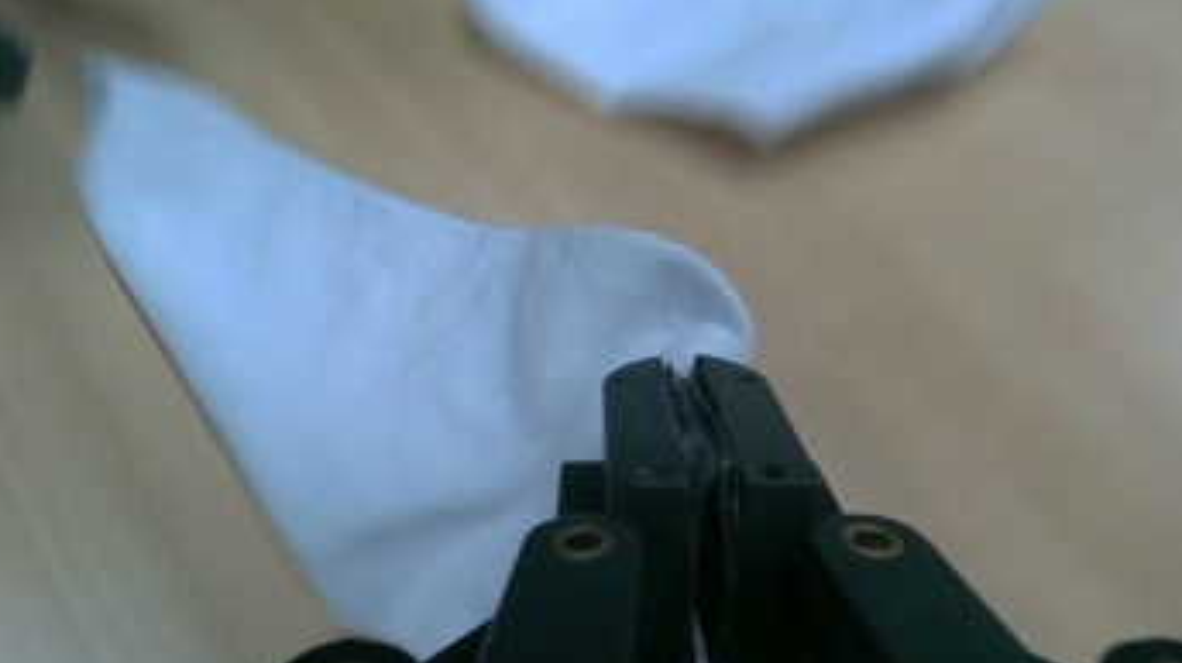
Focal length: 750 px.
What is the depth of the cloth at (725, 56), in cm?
20.1
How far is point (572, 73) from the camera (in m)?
0.197
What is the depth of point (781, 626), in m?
0.077
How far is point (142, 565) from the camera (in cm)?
14.2
